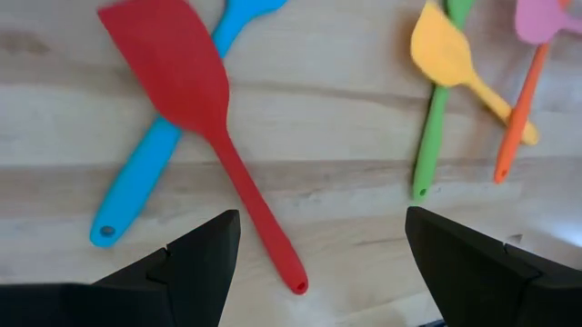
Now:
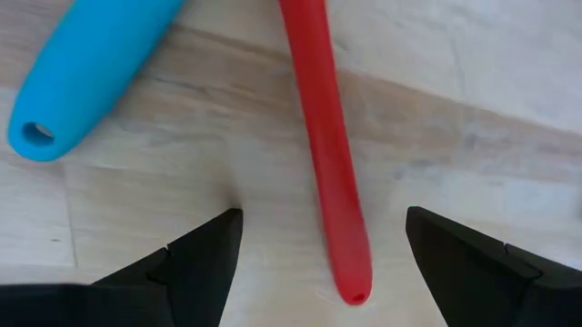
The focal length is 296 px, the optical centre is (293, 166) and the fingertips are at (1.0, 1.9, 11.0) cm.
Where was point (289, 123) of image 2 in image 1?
[226, 193]
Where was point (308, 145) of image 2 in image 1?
[241, 200]
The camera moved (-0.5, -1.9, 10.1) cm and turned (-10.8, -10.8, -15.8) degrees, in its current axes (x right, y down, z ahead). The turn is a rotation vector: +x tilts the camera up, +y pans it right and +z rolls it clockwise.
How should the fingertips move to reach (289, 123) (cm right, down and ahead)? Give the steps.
Same point in image 1: (226, 193)
Lens distortion: small
Without the rotation = (226, 193) rotated by (10.8, 10.8, 15.8) degrees = (285, 126)
Parallax in x = 285 - 289 = -4 px, too small to triangulate
Depth by eye: about 9.8 cm
Right of the camera = (x - centre x) * depth / focal length = (289 - 293) * 9.8 / 296 = -0.1 cm
Down from the camera = (y - centre y) * depth / focal length = (123 - 166) * 9.8 / 296 = -1.4 cm
Offset = (right, down, depth) - fingertips = (-0.1, -1.4, 9.8) - (1.0, 1.9, 11.0) = (-1.1, -3.3, -1.2) cm
Between the fingers? no
